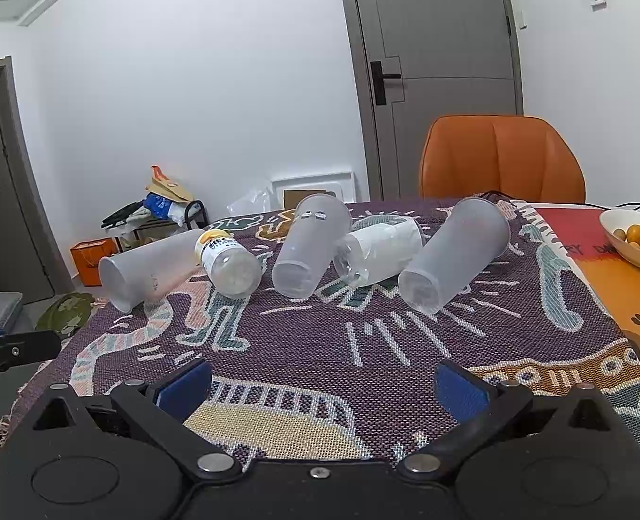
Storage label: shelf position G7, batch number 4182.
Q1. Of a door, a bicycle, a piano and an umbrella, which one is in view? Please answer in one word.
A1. Door

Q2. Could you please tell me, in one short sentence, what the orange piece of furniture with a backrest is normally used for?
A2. It is normally used for sitting on.

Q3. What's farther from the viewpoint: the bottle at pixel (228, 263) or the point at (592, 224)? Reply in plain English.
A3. It would be the point at (592, 224).

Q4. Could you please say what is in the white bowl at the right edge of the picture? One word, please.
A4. Fruit

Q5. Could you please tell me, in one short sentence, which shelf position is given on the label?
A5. The shelf position on the label is G7.

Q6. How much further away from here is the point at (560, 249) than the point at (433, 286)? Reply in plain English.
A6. Something like 79 millimetres.

